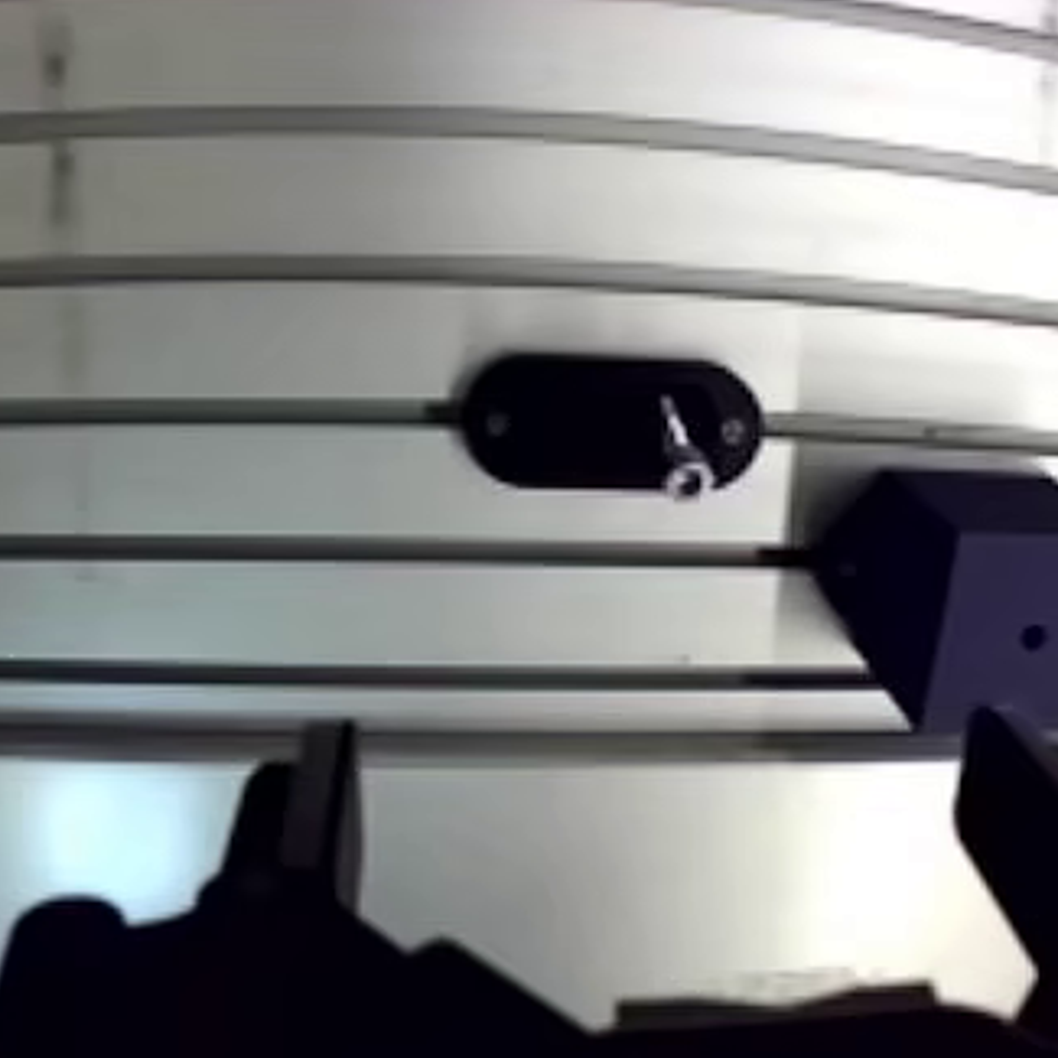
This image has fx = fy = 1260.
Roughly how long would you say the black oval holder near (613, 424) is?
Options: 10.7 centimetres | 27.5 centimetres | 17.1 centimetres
10.7 centimetres
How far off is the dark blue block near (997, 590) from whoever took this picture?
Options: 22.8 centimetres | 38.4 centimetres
38.4 centimetres
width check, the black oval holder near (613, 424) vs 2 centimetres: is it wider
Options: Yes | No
Yes
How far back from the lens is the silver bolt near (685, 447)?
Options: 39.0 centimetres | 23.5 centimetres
39.0 centimetres
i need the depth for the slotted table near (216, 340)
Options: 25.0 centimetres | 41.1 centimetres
41.1 centimetres
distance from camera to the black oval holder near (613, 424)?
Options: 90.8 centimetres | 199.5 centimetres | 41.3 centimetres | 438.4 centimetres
41.3 centimetres
